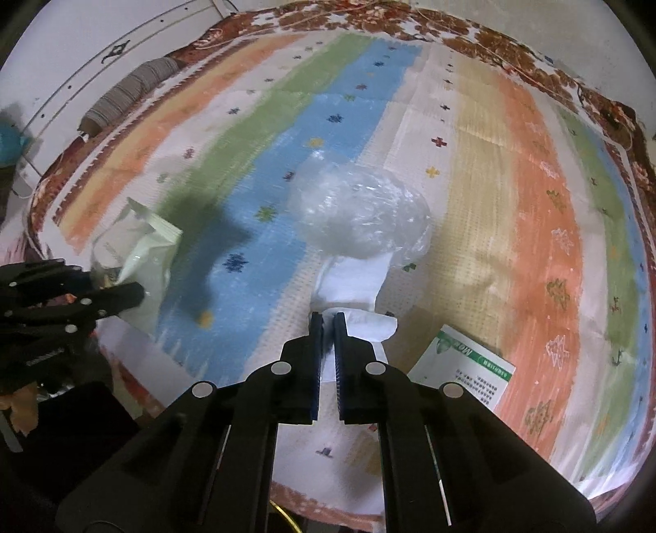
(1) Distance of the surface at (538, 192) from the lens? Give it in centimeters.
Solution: 23.6 centimeters.
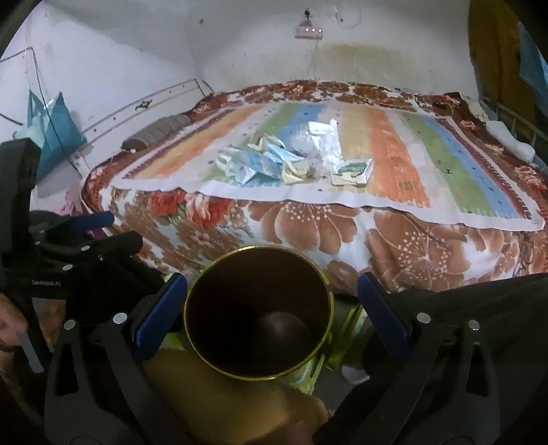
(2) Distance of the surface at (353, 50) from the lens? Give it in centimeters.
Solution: 95.5 centimeters.
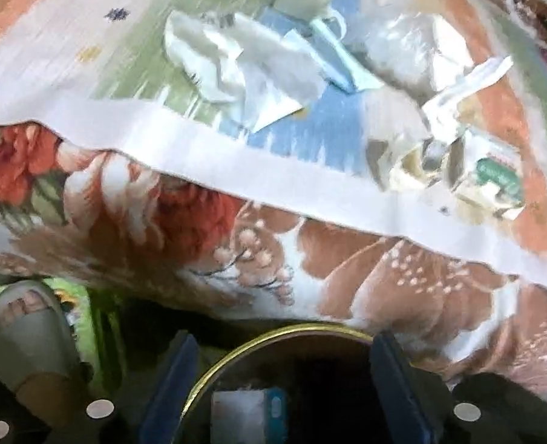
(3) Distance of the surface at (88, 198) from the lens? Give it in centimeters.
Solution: 22.7 centimeters.
